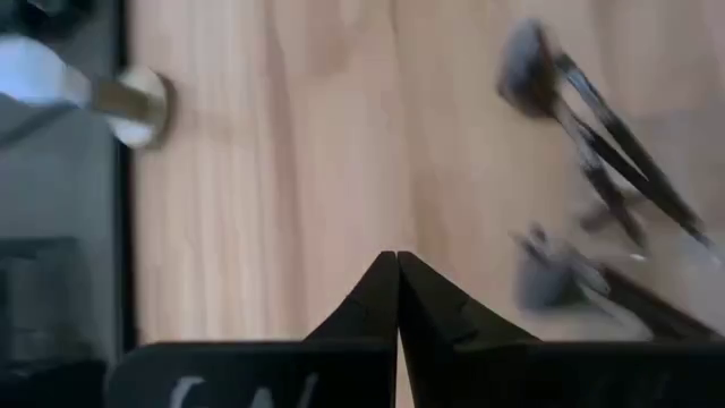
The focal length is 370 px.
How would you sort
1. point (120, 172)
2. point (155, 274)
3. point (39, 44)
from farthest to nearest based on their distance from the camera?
point (120, 172)
point (155, 274)
point (39, 44)

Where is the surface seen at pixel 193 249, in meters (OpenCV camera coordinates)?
(-0.189, 0.047, 0.401)

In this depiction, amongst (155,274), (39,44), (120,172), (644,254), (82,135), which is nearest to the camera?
(644,254)

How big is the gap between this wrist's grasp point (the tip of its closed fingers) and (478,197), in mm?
160

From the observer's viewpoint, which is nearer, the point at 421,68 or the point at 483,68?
the point at 483,68

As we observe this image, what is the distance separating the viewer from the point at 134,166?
1.543ft

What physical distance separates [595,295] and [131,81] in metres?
0.52

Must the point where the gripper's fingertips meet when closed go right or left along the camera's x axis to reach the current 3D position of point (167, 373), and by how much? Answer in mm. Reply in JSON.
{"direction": "left", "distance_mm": 29}

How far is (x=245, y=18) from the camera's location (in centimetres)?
38.1

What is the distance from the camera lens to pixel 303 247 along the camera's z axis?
12.80 inches

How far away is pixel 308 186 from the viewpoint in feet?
1.07

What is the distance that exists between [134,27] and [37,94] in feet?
0.64

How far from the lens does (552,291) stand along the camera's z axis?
0.23 m

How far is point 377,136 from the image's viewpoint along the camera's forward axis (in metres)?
0.29

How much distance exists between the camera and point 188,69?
16.72 inches

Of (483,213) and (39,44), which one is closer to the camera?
(483,213)

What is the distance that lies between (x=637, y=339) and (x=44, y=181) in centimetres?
76.9

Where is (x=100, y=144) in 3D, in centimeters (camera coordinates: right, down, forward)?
(-36.3, -8.5, 49.7)

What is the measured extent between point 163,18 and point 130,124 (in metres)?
0.14

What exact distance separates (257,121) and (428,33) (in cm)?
18.2

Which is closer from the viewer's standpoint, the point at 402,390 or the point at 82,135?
the point at 402,390

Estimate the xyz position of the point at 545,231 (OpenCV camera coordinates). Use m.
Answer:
(0.113, 0.016, 0.230)

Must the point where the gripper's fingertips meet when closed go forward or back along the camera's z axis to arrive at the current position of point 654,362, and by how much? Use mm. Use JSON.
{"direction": "back", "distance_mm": 74}

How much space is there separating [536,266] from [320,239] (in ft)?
0.56

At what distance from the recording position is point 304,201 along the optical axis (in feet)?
1.07

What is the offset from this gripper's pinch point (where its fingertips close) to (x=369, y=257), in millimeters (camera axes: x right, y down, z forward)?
(-7, 21, 182)

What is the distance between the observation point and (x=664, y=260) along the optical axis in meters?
0.20
